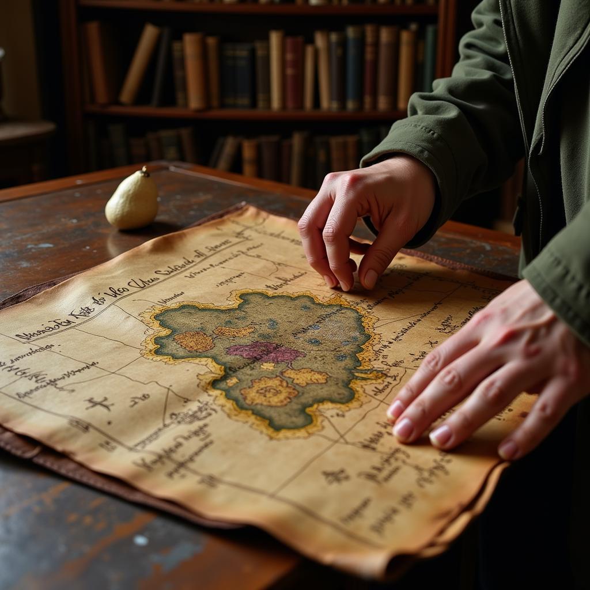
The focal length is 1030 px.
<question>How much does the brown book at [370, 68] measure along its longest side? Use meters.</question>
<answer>Roughly 0.22 m</answer>
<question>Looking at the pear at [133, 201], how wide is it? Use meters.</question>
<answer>Roughly 0.08 m</answer>
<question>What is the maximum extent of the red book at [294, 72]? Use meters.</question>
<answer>Roughly 0.19 m</answer>
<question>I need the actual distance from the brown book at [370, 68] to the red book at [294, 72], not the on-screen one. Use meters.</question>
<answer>Roughly 0.20 m</answer>
